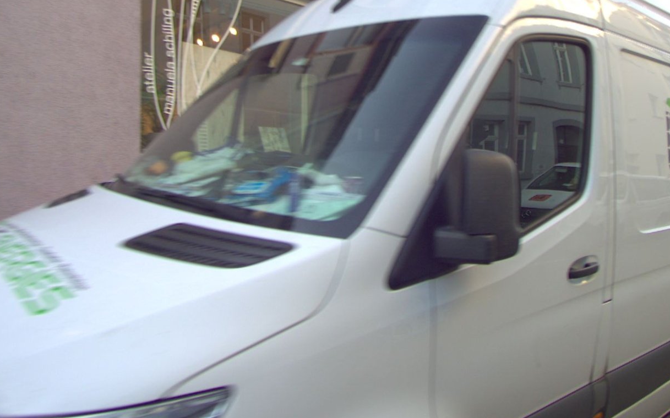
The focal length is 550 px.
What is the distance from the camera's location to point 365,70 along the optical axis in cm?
185

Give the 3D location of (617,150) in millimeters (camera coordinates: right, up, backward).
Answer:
(1183, 237, -2309)

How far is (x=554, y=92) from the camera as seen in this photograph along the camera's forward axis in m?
2.17

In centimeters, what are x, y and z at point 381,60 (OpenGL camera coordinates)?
(15, 48, -181)

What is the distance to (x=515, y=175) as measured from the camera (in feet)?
6.19

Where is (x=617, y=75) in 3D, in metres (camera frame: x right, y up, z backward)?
(1.01, 0.46, -1.97)

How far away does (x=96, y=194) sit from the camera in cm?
230

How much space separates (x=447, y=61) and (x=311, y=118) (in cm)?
48

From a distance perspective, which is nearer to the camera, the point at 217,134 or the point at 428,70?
the point at 428,70

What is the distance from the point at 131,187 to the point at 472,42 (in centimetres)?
140

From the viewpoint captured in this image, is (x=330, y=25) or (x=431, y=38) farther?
(x=330, y=25)

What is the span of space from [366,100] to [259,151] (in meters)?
0.50

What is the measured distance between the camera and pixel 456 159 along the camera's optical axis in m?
1.55

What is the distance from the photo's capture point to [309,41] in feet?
7.28

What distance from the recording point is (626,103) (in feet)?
7.86

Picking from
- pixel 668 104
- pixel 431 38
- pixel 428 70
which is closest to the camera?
pixel 428 70

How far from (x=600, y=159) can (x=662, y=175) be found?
2.46 feet

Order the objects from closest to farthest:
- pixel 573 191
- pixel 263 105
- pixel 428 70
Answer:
pixel 428 70 < pixel 263 105 < pixel 573 191

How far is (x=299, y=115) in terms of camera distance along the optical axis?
6.31 feet

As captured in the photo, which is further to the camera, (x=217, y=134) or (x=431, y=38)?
(x=217, y=134)

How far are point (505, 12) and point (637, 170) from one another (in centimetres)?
117

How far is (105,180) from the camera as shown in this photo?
7.98 ft

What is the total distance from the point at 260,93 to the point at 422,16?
69cm
